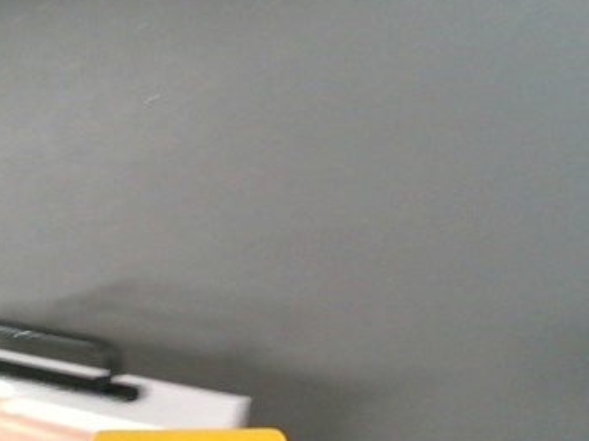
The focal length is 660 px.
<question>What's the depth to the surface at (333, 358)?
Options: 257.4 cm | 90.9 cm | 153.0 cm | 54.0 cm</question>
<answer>54.0 cm</answer>
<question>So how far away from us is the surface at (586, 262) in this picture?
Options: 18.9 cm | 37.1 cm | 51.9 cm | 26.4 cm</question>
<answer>51.9 cm</answer>
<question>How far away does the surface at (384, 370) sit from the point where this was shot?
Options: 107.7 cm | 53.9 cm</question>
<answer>53.9 cm</answer>
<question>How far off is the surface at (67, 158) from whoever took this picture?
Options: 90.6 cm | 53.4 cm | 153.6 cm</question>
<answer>53.4 cm</answer>
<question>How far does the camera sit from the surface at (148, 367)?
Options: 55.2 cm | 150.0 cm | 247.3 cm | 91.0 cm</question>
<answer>55.2 cm</answer>
